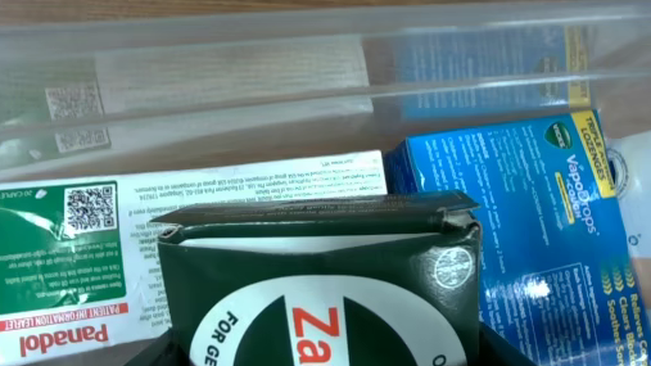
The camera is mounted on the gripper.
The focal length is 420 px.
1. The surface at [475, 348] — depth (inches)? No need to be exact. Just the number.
3
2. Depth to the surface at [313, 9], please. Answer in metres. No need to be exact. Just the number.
0.18
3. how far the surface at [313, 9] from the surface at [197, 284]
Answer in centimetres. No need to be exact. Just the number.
14
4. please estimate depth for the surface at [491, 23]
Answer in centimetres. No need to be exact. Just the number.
20
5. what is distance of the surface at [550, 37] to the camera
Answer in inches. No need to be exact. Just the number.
8
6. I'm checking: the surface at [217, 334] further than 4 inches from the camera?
no
